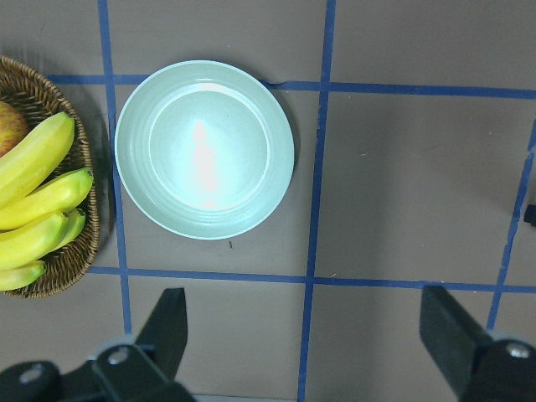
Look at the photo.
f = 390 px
Prompt: Quick check: fingertips to the pale mint plate at x=205, y=146, along the approach axis, how far (cm)?
Response: 29.9 centimetres

Prompt: Estimate the left/right move needed to align the gripper with the pale mint plate at x=205, y=146. Give it in cm.
Response: 9.7 centimetres left

Prompt: Vertically, in the gripper's view, how far is the pale mint plate at x=205, y=146 from the jaws' center line (cm)?
Response: 3.9 centimetres up

